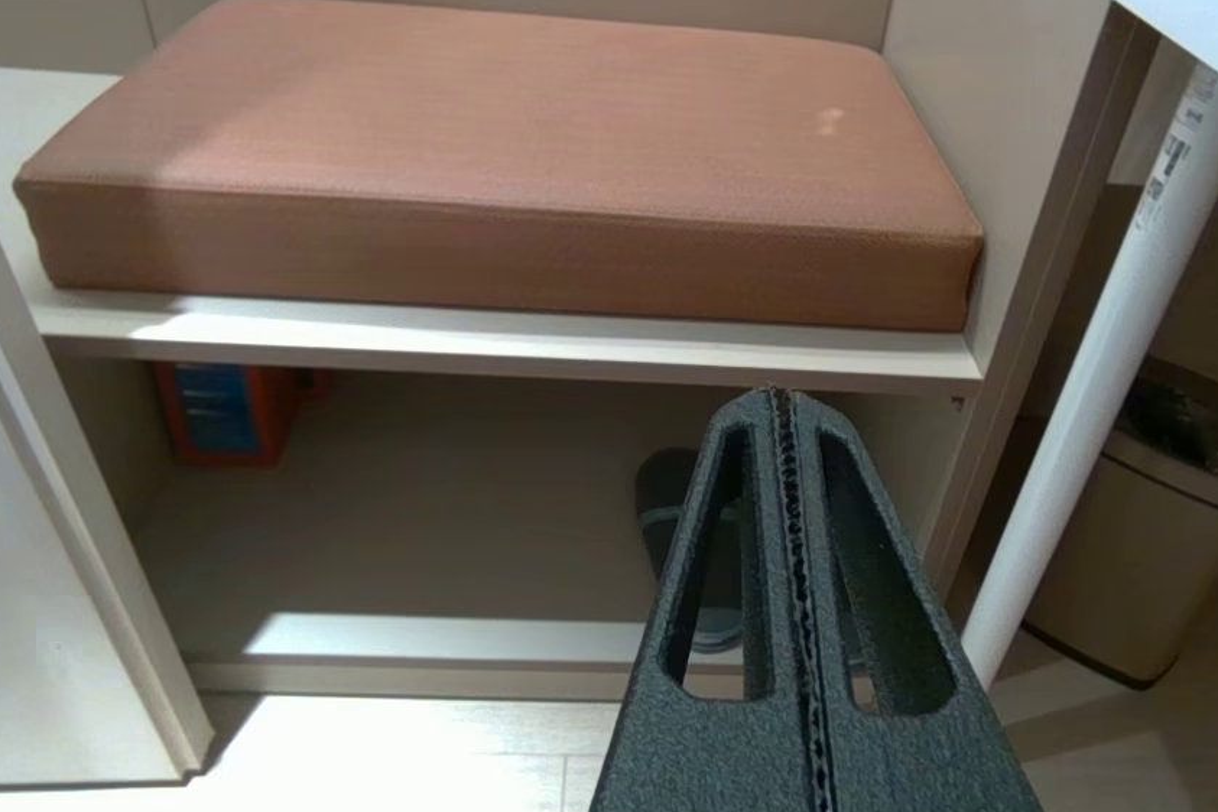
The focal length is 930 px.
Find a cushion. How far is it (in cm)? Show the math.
Pixel: (359, 152)
Opposite edges: (56, 137), (952, 181)
Size in the image = √((952 - 56)² + (181 - 137)²) = 897 px
Actual size ≈ 64.6 cm
Depth = focal length × actual size / size in the image = 930 × 64.6 / 897 = 67.0 cm
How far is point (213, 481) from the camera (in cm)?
101.9
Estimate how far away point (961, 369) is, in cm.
67.9
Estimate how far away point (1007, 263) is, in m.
0.64
